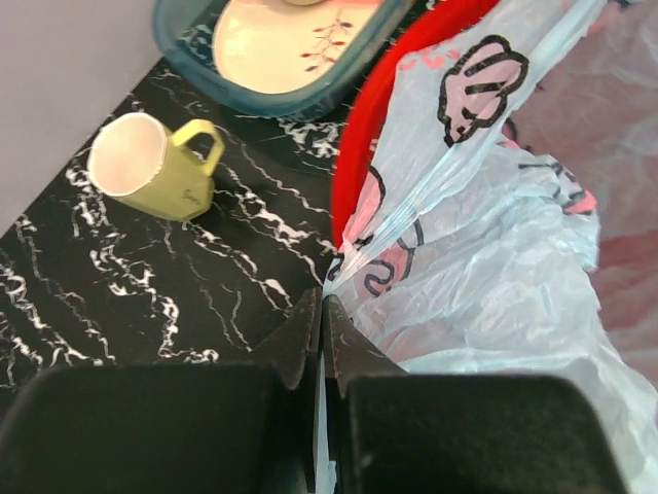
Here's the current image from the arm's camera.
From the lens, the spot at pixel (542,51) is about 15.2 centimetres away.
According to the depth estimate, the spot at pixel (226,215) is 45.6 centimetres from the camera.
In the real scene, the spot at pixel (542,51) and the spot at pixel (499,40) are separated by 1.8 centimetres, point to point.
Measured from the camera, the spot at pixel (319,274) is 41.6 centimetres away.
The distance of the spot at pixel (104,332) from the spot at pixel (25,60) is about 30.5 centimetres.
